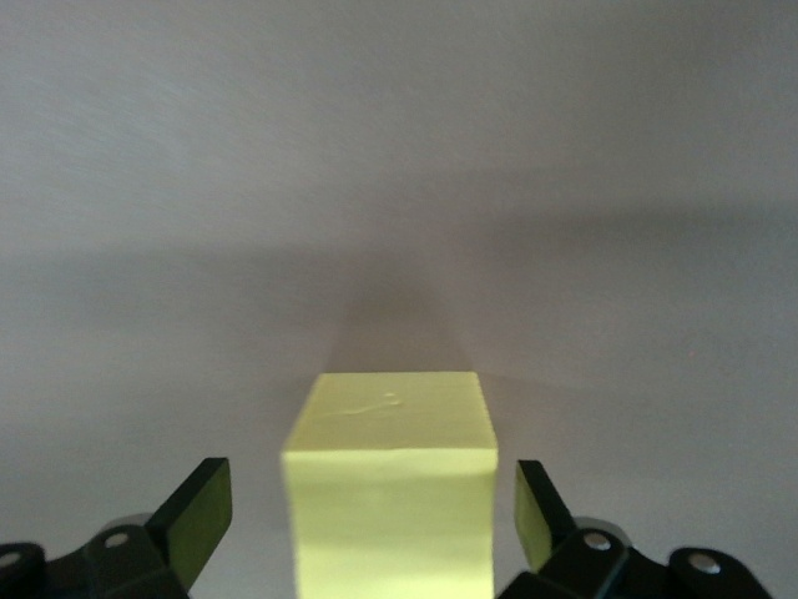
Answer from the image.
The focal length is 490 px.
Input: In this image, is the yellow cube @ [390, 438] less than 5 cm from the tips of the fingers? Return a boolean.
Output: true
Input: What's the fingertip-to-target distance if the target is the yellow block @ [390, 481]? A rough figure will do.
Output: Around 4 cm to the yellow block @ [390, 481].
